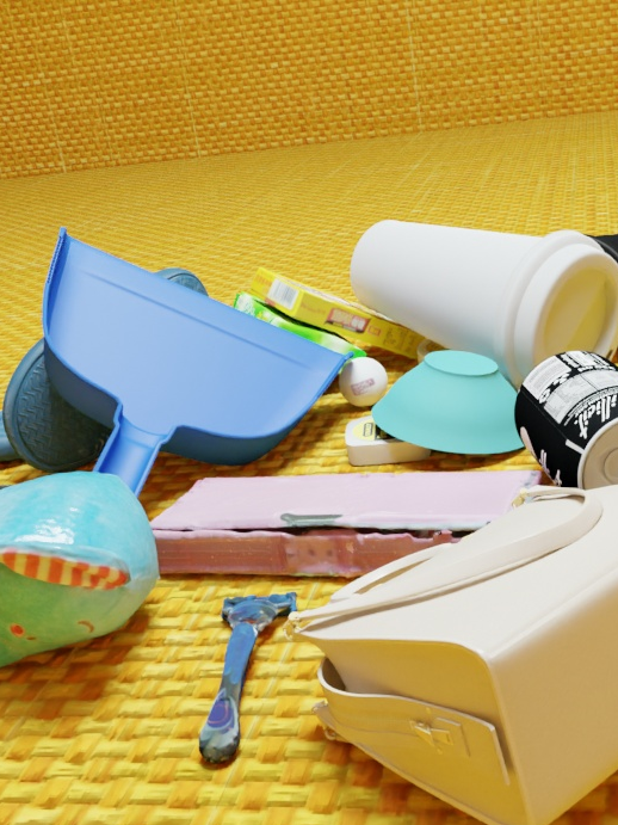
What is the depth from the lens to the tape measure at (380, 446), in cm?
80.8
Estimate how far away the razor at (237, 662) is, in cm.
54.9
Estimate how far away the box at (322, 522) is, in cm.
66.6
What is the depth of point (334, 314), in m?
0.96
